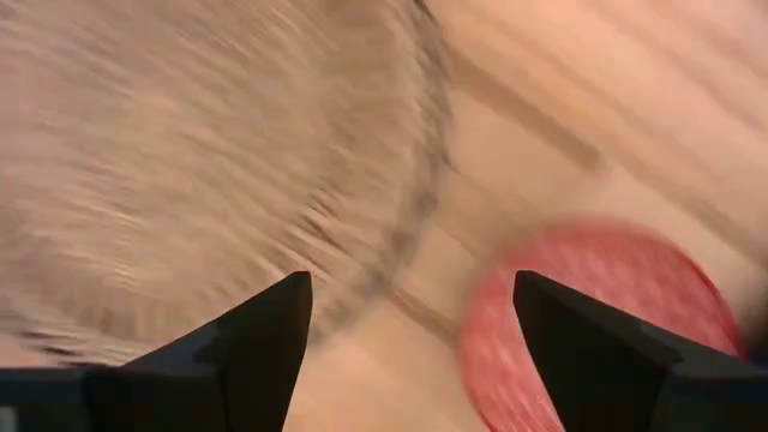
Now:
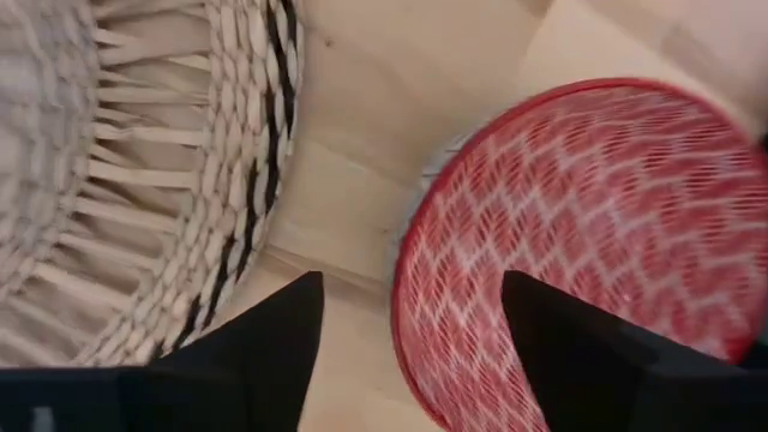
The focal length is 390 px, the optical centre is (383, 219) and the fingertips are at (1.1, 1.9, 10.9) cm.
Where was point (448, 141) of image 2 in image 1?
[519, 244]
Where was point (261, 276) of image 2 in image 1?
[380, 299]
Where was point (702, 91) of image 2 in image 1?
[722, 245]
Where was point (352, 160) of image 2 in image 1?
[456, 240]
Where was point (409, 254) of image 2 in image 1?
[479, 312]
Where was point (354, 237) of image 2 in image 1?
[443, 288]
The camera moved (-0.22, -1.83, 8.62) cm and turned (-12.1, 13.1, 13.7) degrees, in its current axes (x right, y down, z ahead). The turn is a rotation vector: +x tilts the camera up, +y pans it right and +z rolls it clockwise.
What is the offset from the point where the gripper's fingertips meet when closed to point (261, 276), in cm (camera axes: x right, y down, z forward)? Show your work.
Match in image 1: (380, 299)
Lens distortion: small
With the camera's turn undone = (380, 299) rotated by (12.1, -13.1, -13.7) degrees = (300, 226)
Shift in y = 226 - 276 = -50 px
Pixels from centre = 226 - 219 = 7 px
Depth = (focal length · move down - pixels from centre · move ahead) / shift = (390 · (-1.83) - 7 · 8.62) / (-50) = (-713.7 - 60.34) / (-50) = -774.04 / (-50) = 15.5 cm
Right of the camera = (x - centre x) · depth / focal length = (261 - 383) · 15.5 / 390 = -4.8 cm
Down from the camera = (y - centre y) · depth / focal length = (276 - 219) · 15.5 / 390 = 2.3 cm
Offset = (right, down, depth) - fingertips = (-4.8, 2.3, 15.5) - (1.1, 1.9, 10.9) = (-5.9, 0.4, 4.6) cm
Between the fingers? no
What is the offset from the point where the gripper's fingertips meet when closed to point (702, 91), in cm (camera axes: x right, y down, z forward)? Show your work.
Match in image 1: (722, 245)
Lens distortion: small
With the camera's turn undone = (722, 245) rotated by (12.1, -13.1, -13.7) degrees = (584, 103)
Shift in x = 584 - 702 = -118 px
Pixels from centre = 584 - 383 = 201 px
Depth = (focal length · move right - pixels from centre · move ahead) / shift = (390 · (-0.22) - 201 · 8.62) / (-118) = (-85.8 - 1732.62) / (-118) = -1818.42 / (-118) = 15.4 cm
Right of the camera ≈ 12.8 cm
Down from the camera ≈ -5.1 cm
Offset = (right, down, depth) - fingertips = (12.8, -5.1, 15.4) - (1.1, 1.9, 10.9) = (11.7, -7.0, 4.5) cm
Between the fingers? no
